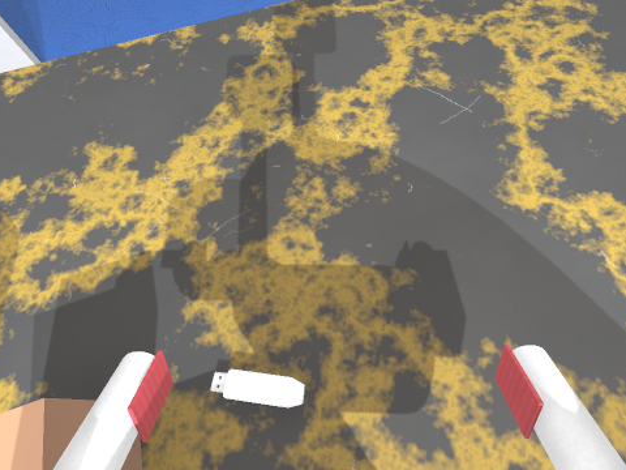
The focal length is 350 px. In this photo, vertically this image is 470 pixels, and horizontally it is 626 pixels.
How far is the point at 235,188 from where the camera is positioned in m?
0.213

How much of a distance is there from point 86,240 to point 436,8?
0.302 metres

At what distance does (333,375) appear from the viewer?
16.0 centimetres

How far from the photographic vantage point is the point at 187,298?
0.605 ft

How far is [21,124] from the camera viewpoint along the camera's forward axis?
0.257 meters

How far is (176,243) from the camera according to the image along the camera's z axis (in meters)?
0.200

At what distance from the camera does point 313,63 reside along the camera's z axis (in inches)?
10.19

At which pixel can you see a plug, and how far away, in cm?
[258,388], 15.4 cm

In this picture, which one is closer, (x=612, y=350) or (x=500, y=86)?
(x=612, y=350)

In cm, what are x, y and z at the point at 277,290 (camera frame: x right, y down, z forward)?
(-1.8, 2.9, 18.1)

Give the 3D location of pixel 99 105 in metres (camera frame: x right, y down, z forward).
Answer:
(-0.155, -0.095, 0.259)

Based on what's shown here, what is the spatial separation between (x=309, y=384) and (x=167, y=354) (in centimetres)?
7.1

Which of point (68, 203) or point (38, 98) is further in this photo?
point (38, 98)

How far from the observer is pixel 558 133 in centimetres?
21.0

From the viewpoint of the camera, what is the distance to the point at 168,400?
0.533ft

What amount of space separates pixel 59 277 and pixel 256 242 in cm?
11.1

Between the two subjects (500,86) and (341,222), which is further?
(500,86)

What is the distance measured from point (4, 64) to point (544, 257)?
2.102 meters
